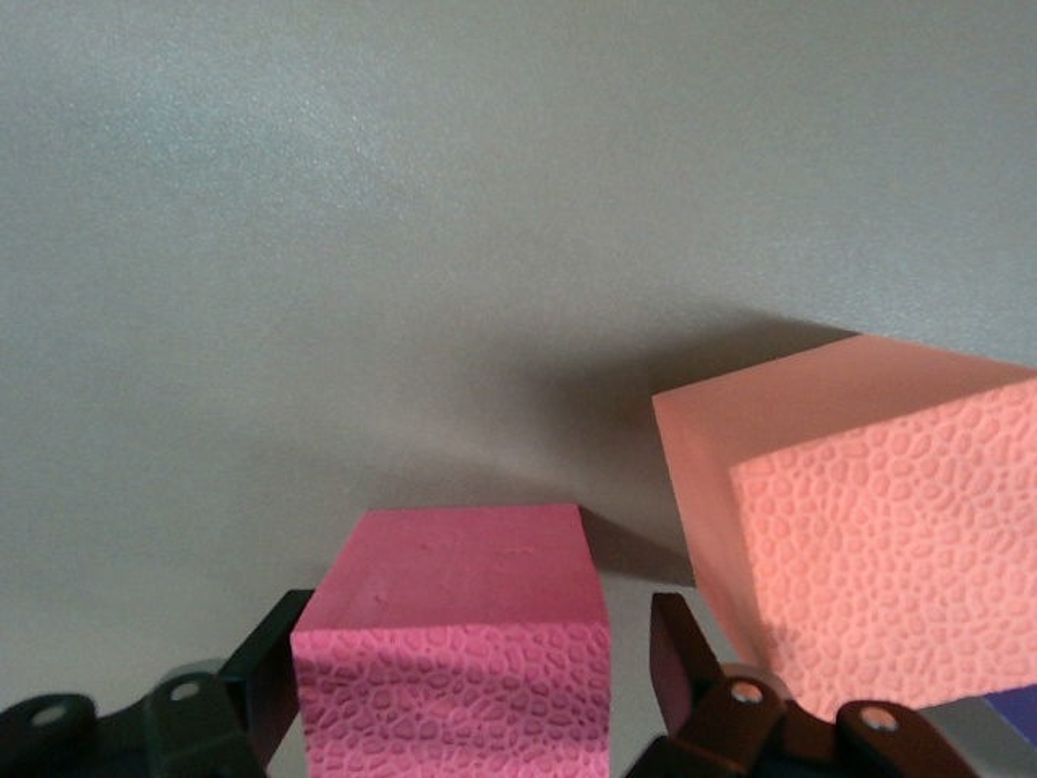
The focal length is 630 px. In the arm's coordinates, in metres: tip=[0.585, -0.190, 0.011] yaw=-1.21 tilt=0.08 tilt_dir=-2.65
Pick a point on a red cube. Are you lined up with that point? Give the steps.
Red cube: pixel (454, 639)
Spot straight below the gripper: (484, 633)
Gap right in the image: about -0.003 m
Gap up in the image: about 0.024 m
Image right, in the arm's axes = (cos(yaw), sin(yaw)) = (cos(-1.21), sin(-1.21)) = (0.353, -0.936)
Image up, in the arm's axes = (-sin(yaw), cos(yaw)) = (0.936, 0.353)
Move = gap right * image right + gap up * image up = -0.003 * (0.353, -0.936) + 0.024 * (0.936, 0.353) = (0.021, 0.011) m
New position = tip + move = (0.585, -0.190) + (0.021, 0.011) = (0.606, -0.179) m
Distance to move = sqrt(0.021^2 + 0.011^2) = 0.024 m
Lined up (within 0.02 m)? 0.024 >= 0.02, so no
